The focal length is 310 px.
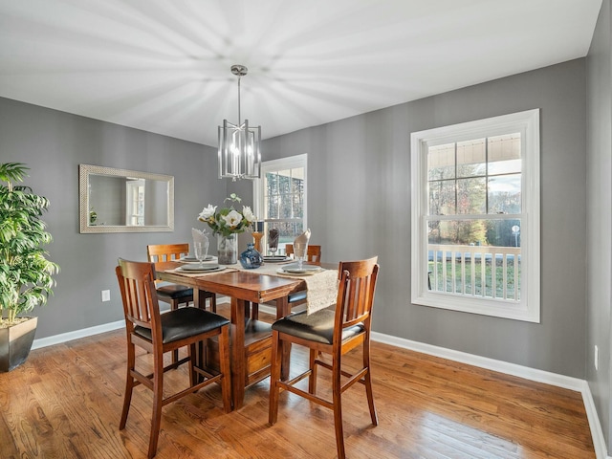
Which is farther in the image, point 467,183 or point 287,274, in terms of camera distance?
point 467,183

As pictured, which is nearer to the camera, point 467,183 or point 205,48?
point 205,48

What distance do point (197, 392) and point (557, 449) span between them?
220 centimetres

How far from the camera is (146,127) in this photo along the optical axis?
149 inches

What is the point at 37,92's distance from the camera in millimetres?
2781

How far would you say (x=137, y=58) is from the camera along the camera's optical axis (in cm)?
226

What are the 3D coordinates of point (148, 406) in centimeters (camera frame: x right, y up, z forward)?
(-104, -118, 208)

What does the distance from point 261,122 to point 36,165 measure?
7.49ft

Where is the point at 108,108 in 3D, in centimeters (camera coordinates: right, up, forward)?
(-199, 122, 317)

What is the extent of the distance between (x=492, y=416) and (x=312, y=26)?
2.67 meters

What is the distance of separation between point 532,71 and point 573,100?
0.38 m

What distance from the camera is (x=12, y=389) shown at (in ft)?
7.49

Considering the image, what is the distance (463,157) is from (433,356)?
185 cm

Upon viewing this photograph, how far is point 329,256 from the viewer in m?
3.68

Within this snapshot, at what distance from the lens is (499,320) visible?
2594 millimetres

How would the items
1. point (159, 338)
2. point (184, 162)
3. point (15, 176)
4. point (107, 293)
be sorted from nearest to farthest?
point (159, 338), point (15, 176), point (107, 293), point (184, 162)

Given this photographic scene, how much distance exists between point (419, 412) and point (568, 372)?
1.23 meters

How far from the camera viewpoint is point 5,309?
281 centimetres

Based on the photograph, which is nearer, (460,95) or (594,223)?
(594,223)

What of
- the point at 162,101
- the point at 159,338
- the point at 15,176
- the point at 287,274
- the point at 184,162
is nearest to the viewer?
the point at 159,338

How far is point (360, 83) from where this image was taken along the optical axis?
2695 millimetres

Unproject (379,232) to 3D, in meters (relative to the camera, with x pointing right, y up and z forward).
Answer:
(0.77, -0.04, 3.30)

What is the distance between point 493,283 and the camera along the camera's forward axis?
2.77 metres
